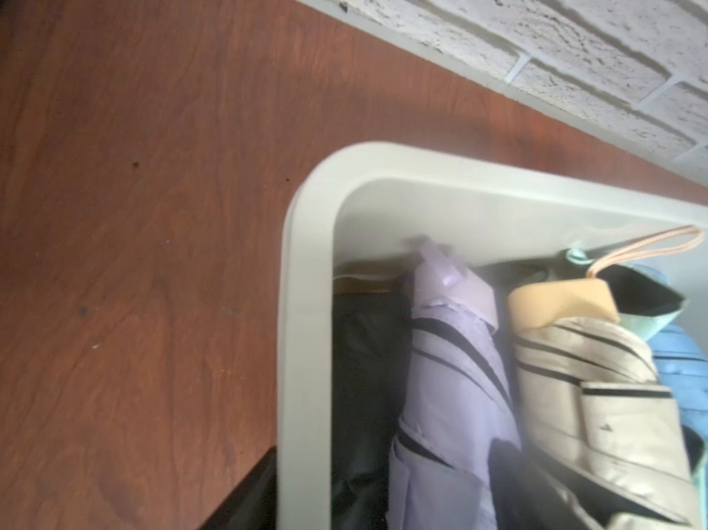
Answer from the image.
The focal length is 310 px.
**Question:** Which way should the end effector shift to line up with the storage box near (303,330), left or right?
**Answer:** Should be left.

